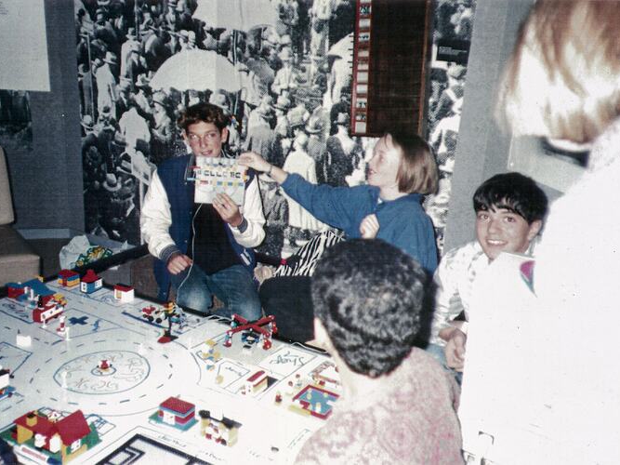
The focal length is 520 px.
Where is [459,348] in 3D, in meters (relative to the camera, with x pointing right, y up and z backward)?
(0.56, -0.43, -1.95)

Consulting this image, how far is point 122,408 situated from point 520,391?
1.10 m

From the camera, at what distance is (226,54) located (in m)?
3.56

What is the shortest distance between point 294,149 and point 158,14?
1428mm

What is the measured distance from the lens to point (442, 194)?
3104 mm

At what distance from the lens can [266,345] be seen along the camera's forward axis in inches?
74.3

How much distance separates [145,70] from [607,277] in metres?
3.69

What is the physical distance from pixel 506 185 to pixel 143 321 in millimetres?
1545

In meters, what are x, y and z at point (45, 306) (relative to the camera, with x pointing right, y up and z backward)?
(-1.03, -0.29, -2.01)

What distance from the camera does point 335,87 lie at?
329 cm

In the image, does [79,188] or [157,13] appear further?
[79,188]

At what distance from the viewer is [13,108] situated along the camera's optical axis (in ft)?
14.4

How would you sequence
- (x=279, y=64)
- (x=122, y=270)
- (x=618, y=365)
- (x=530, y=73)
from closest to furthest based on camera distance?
(x=618, y=365)
(x=530, y=73)
(x=279, y=64)
(x=122, y=270)

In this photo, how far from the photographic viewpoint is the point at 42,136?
4527 millimetres

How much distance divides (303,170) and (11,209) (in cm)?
215

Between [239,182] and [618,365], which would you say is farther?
[239,182]

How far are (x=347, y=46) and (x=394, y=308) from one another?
253 cm

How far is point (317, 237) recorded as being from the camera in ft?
9.98

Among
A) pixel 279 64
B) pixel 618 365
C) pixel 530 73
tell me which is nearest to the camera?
pixel 618 365

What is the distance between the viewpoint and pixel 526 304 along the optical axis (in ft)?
3.41

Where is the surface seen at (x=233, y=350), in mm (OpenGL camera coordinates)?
(-274, -423, -1871)

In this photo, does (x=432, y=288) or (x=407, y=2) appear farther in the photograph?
(x=407, y=2)

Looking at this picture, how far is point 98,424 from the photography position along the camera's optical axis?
57.2 inches
